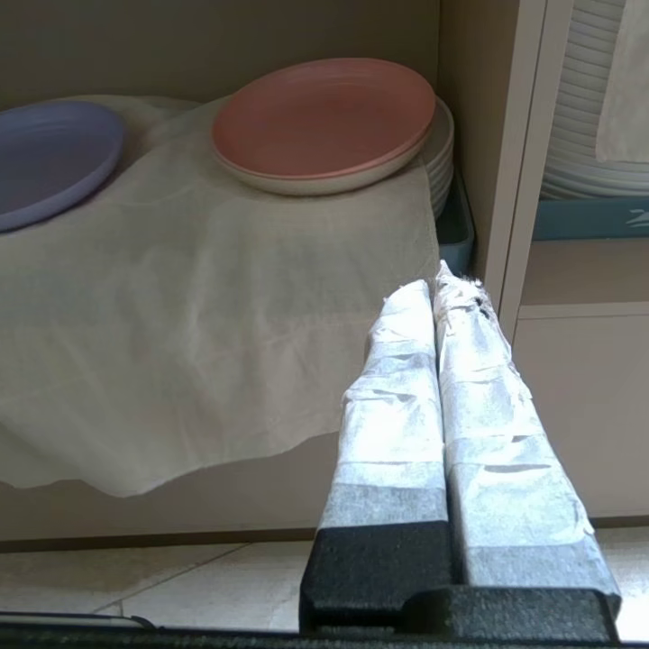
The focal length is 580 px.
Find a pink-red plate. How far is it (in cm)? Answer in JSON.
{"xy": [332, 115], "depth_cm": 53.0}
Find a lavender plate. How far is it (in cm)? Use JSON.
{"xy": [15, 165], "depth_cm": 51.8}
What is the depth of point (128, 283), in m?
0.445
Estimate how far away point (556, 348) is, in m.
0.491
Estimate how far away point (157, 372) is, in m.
0.479
